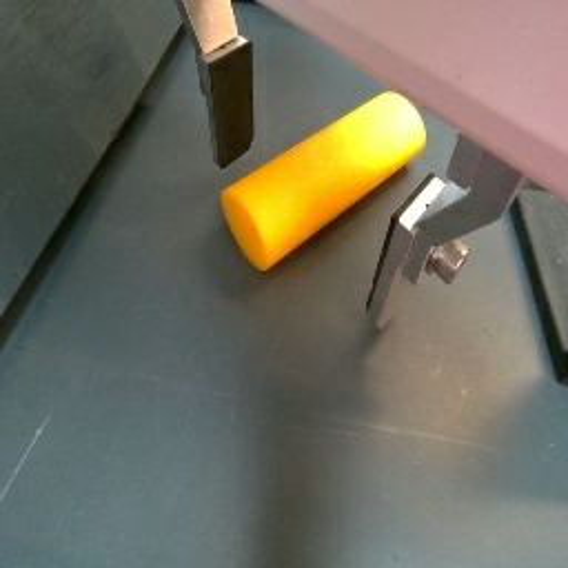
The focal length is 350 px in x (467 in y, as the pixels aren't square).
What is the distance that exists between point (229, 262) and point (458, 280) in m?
0.10

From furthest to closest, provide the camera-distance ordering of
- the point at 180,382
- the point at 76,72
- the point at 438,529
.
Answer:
1. the point at 76,72
2. the point at 180,382
3. the point at 438,529

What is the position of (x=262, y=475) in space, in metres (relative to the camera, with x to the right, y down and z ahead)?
(-0.005, 0.046, 0.112)

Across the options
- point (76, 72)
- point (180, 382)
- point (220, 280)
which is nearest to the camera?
point (180, 382)

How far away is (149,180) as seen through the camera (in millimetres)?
177

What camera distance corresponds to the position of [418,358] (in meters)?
0.13

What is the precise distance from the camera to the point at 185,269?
0.15m

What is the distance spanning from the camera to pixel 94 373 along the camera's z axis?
12.7 cm

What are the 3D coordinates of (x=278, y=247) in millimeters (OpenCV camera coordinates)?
(0, -12, 139)

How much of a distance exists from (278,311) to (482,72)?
0.10 m

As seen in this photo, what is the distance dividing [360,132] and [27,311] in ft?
0.50

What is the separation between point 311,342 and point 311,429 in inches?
1.02

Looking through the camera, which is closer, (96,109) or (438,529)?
(438,529)

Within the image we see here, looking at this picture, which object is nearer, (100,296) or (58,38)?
(100,296)

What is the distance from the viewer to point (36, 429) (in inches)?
4.60

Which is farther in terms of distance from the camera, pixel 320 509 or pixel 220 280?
pixel 220 280

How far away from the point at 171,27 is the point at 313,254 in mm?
167

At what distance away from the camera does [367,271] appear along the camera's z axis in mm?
152

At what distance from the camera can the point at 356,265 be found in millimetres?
154

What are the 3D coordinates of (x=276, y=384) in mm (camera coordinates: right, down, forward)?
(0, 27, 127)

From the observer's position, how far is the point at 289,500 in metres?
0.11

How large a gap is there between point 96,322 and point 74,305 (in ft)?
0.04

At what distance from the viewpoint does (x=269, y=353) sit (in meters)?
0.13
